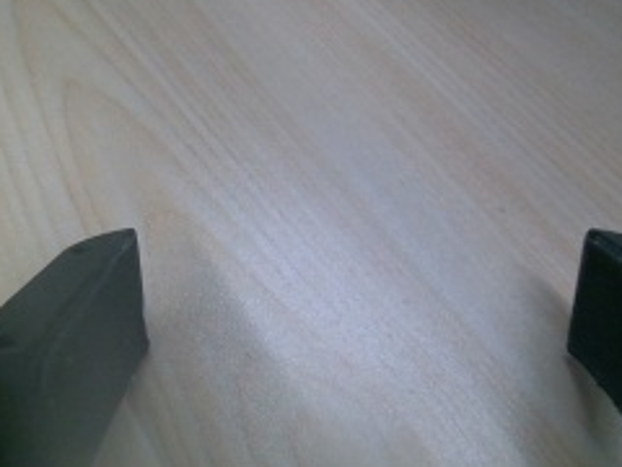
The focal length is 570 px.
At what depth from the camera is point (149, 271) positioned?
4.38 inches

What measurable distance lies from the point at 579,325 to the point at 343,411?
43 millimetres

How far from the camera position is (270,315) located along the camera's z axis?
106 millimetres

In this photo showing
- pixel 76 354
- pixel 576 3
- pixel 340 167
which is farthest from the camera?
pixel 576 3

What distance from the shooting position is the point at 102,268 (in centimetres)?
7.7

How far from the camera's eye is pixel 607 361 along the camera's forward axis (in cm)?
7.9

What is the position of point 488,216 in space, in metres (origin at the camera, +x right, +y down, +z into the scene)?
(0.036, -0.003, 0.116)

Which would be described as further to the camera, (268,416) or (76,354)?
(268,416)

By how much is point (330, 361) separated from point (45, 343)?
0.176 ft

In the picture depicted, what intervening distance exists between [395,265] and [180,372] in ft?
0.148

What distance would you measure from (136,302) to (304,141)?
0.184ft

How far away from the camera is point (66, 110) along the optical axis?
0.131 meters

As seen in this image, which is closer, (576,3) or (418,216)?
(418,216)

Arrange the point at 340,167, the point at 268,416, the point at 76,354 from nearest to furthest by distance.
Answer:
the point at 76,354, the point at 268,416, the point at 340,167

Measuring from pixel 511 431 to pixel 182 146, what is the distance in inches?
3.45

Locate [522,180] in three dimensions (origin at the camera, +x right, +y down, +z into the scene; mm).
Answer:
(45, -11, 120)

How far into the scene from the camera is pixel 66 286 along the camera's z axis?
7.2cm

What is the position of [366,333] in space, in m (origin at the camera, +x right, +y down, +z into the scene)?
(0.010, 0.018, 0.105)

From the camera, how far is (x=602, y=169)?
0.121 m

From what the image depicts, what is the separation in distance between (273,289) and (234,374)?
0.018 m

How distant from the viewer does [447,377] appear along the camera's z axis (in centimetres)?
10.0

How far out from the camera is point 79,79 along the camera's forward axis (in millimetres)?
136

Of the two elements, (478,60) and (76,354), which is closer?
(76,354)
